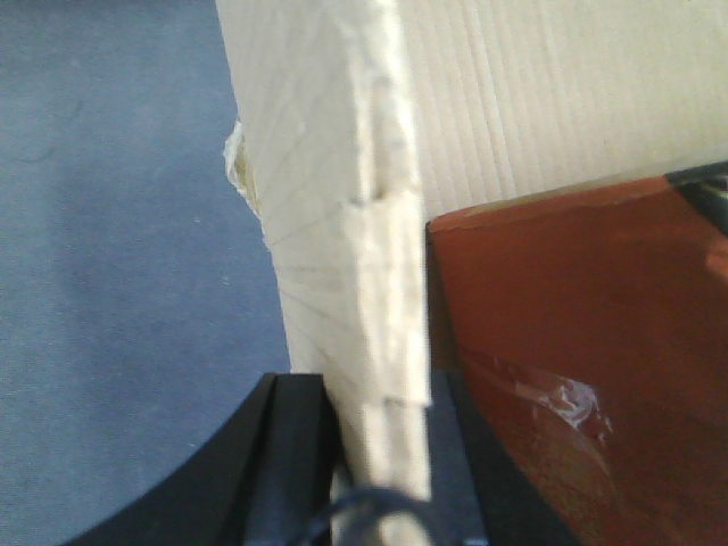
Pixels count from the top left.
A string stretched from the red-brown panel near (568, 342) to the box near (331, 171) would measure eleven centimetres.
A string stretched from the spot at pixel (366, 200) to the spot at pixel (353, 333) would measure two centimetres.
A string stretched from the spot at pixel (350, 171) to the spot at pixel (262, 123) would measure eight centimetres.
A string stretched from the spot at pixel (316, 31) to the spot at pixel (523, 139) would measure twenty centimetres.
